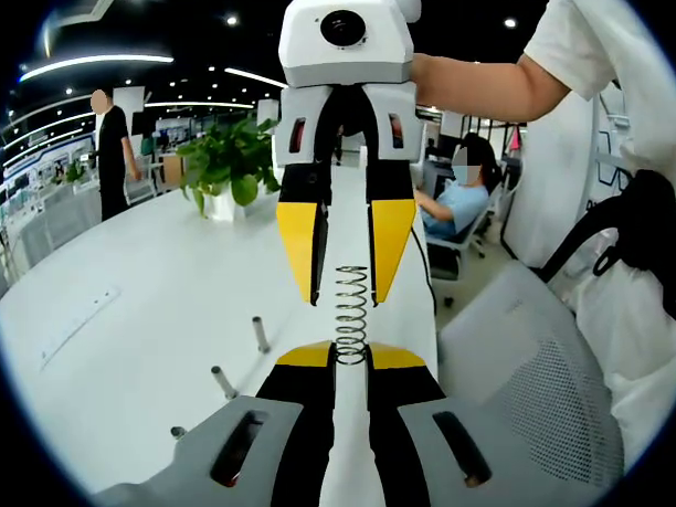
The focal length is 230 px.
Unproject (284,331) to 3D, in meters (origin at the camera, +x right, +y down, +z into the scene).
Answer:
(-0.077, 0.112, 0.317)

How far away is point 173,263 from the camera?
0.43 meters

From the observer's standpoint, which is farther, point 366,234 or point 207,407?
point 366,234

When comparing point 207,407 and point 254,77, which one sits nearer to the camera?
point 207,407

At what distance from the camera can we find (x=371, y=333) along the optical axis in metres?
0.33

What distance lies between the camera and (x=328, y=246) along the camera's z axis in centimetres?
55.4

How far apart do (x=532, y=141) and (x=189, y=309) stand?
315.1cm

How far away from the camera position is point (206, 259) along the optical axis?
46.1 centimetres

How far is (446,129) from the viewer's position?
4.58 m

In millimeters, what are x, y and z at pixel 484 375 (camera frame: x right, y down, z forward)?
(170, 145, 208)

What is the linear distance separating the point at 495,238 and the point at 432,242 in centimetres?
224.4

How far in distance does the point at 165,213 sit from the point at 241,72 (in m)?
5.31

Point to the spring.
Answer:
(351, 307)

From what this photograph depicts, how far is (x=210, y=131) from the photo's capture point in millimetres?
555

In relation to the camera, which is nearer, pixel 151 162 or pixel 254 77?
pixel 151 162

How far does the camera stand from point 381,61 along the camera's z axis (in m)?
0.09

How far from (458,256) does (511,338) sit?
106.3cm

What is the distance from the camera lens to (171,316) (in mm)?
303
